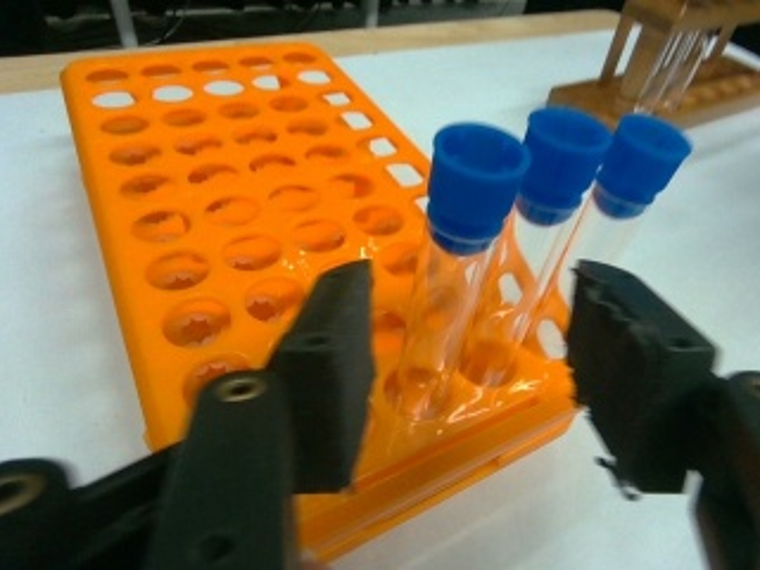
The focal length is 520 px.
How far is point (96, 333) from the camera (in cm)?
19.2
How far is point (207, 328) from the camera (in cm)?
14.5
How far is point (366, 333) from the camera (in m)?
0.092
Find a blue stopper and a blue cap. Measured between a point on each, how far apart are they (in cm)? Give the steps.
Blue stopper: at (649, 148), depth ≈ 10.7 cm
Blue cap: at (478, 155), depth ≈ 8.8 cm
Offset across the image ≈ 3.8 cm
Depth offset = 10.7 - 8.8 = 1.9 cm
Total distance = √(offset across the image² + depth offset²) = √(3.8² + 1.9²) = 4.2 cm
